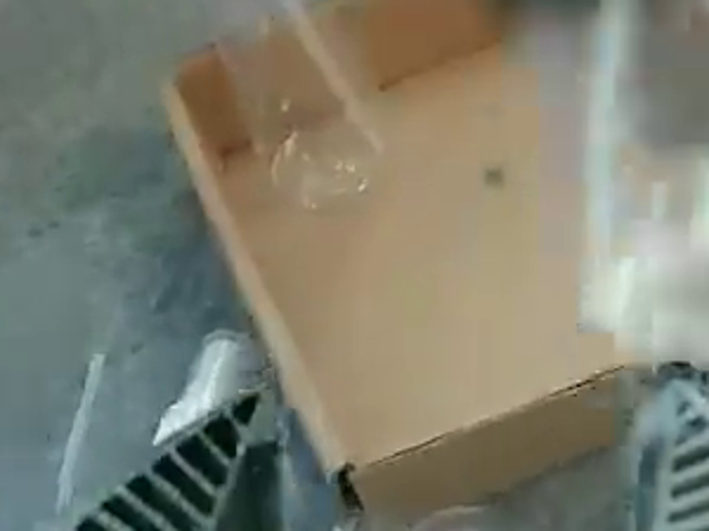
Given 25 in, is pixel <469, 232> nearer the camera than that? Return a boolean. true
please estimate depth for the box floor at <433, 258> 30.9 cm
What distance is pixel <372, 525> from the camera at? 26.3 cm
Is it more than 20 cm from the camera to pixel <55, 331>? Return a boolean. true
